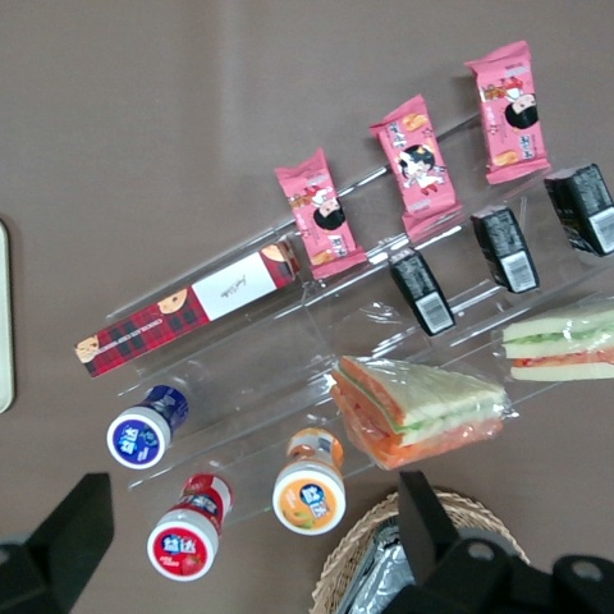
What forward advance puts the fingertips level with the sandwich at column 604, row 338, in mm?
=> That'd be 194mm.
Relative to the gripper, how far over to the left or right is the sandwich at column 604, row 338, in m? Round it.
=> 0.23m right, more or less.
